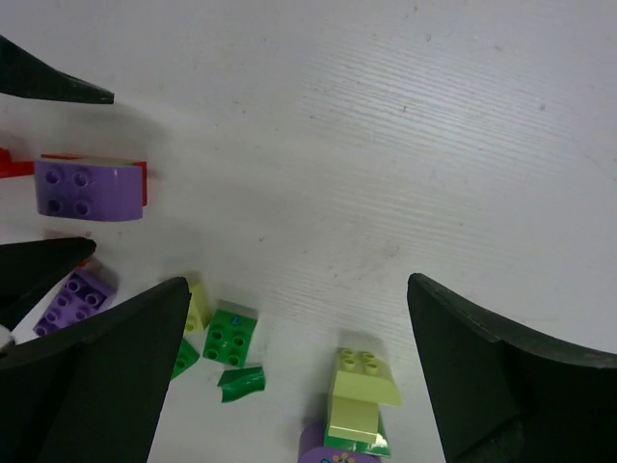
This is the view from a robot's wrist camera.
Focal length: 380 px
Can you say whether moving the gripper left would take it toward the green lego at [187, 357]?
yes
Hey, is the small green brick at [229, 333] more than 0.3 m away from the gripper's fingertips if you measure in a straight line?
no
